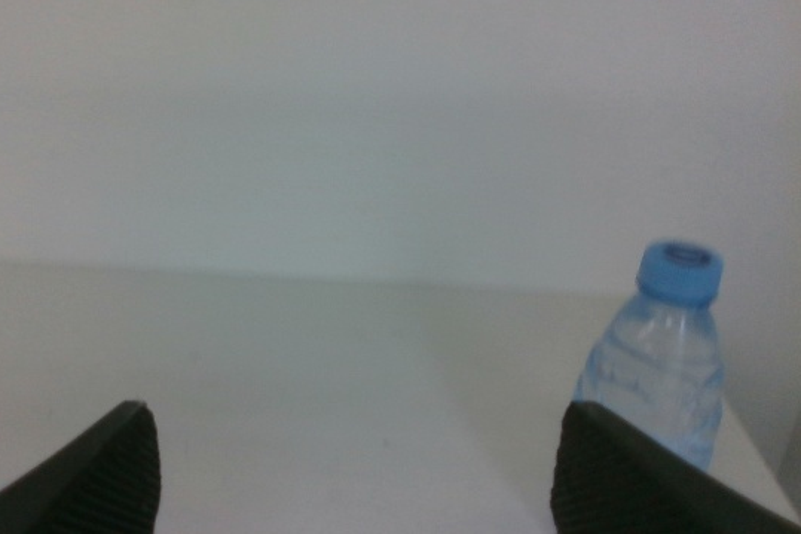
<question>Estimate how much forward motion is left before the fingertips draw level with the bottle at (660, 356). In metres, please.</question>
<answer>0.160 metres</answer>
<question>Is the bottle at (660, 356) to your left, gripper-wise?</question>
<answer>no</answer>
